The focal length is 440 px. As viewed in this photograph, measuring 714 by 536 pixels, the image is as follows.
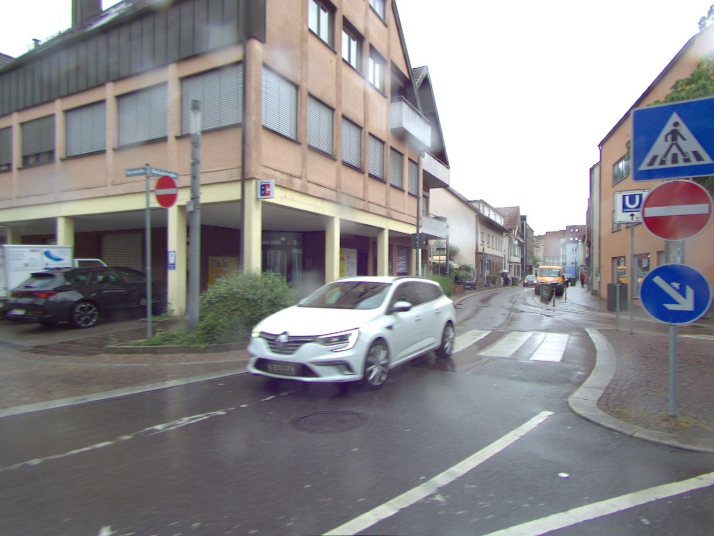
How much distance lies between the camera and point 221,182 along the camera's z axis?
11288 mm

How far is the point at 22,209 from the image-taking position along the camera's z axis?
618 inches

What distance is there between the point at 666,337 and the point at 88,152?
16705 mm

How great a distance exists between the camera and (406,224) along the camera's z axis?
20189 millimetres

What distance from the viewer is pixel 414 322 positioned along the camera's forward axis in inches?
270

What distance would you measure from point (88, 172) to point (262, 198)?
6.71m

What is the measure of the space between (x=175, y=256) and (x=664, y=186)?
11221mm

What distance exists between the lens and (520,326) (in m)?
12.5

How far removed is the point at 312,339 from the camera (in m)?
5.87

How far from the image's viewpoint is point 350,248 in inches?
837

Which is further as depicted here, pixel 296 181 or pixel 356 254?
pixel 356 254

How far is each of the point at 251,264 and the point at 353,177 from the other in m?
6.06

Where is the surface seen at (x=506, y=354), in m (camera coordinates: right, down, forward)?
(2.70, 1.50, 7.91)

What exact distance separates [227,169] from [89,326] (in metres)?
4.97

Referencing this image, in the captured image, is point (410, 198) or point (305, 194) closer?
point (305, 194)

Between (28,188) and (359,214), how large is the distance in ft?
38.6

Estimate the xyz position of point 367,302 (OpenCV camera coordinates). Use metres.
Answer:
(0.14, 0.45, 5.99)

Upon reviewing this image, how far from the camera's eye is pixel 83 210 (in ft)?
46.2

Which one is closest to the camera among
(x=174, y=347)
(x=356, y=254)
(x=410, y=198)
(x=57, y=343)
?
(x=174, y=347)

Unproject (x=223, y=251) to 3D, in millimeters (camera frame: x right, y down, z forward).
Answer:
(-5522, -672, 18156)

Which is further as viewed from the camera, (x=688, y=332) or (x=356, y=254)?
(x=356, y=254)

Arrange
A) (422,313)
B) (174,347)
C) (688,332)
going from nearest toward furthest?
1. (422,313)
2. (174,347)
3. (688,332)

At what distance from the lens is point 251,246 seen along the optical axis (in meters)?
10.9
